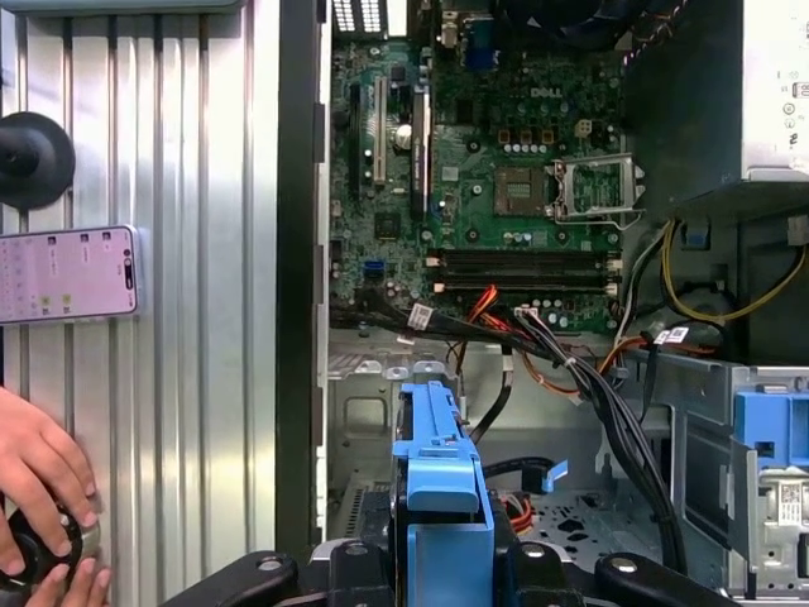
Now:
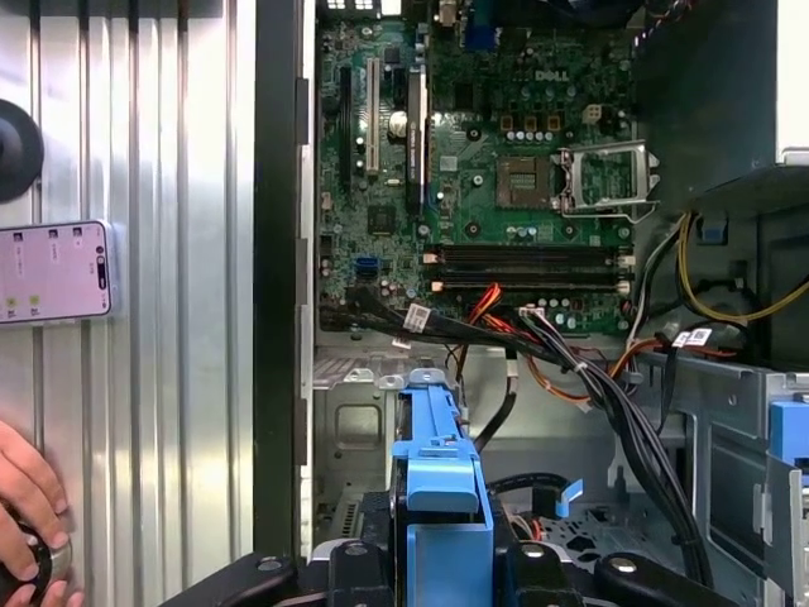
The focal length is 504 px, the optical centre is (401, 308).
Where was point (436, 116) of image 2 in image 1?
[439, 130]
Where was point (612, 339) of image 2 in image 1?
[602, 337]
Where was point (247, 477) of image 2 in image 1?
[263, 461]
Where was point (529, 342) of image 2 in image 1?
[523, 339]
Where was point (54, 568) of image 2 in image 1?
[85, 547]
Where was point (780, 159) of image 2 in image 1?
[745, 176]
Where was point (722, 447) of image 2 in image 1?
[696, 434]
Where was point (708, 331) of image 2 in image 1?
[685, 330]
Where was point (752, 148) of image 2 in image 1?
[723, 164]
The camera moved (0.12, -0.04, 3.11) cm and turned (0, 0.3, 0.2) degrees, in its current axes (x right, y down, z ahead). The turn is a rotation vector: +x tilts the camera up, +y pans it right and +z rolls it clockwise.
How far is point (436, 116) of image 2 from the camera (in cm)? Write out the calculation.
In image 1: (439, 130)
Lens distortion: small
Corrected for the turn = (439, 130) rotated by (0, -0.3, -0.2) degrees = (436, 130)
Shift in y = 130 - 116 = 14 px
Pixels from centre = 130 - 308 = -178 px
Depth = (focal length * move down - pixels from centre * move ahead) / shift = (504 * (-0.04) - (-178) * 3.11) / 14 = (-20.16 - (-553.58)) / 14 = 533.42 / 14 = 38.1 cm
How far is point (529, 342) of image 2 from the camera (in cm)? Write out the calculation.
In image 1: (523, 339)
Lens distortion: small
Corrected for the turn = (523, 339) rotated by (0, -0.3, -0.2) degrees = (520, 339)
Shift in x = 520 - 529 = -9 px, too small to triangulate
Depth ~ 33.3 cm
